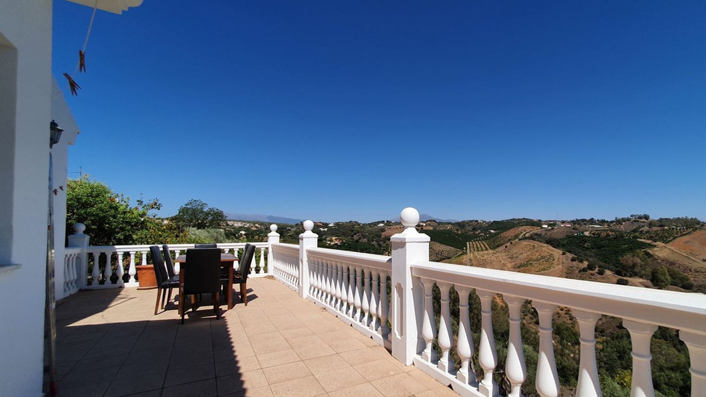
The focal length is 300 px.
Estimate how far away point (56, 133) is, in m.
2.939
